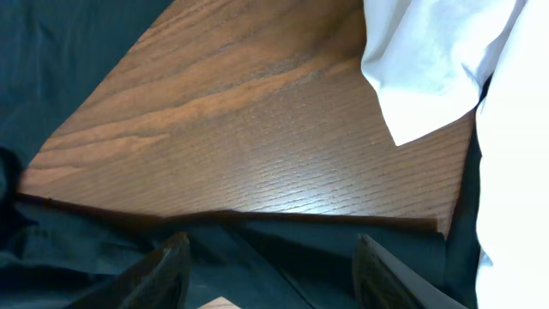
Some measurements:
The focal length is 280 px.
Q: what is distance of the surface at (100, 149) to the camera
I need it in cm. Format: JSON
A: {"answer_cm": 26.0}
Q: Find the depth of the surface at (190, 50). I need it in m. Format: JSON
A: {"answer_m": 0.222}
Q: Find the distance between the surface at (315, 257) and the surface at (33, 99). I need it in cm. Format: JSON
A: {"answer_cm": 30.4}
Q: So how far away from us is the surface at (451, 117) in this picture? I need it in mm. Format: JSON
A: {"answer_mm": 179}
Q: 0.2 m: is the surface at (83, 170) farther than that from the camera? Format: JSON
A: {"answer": true}
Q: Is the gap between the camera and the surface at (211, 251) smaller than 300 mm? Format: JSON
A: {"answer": true}
